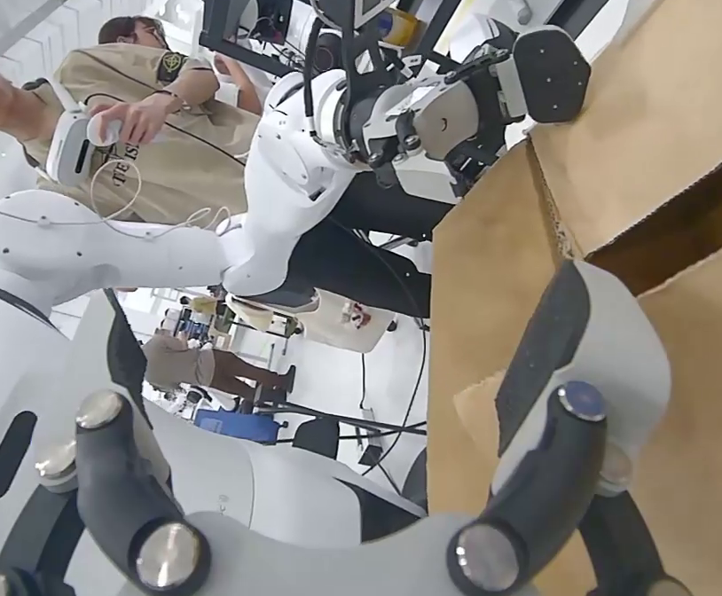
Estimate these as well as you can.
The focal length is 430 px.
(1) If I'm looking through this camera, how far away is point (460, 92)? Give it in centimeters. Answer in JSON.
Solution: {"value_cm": 27.4}
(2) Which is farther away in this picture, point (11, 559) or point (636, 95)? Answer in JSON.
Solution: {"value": "point (636, 95)"}
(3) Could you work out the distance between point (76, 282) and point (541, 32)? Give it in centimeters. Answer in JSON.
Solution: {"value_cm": 51.7}
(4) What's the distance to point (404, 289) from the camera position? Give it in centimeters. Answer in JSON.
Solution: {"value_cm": 99.9}
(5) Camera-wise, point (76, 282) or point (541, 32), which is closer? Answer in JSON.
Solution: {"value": "point (541, 32)"}
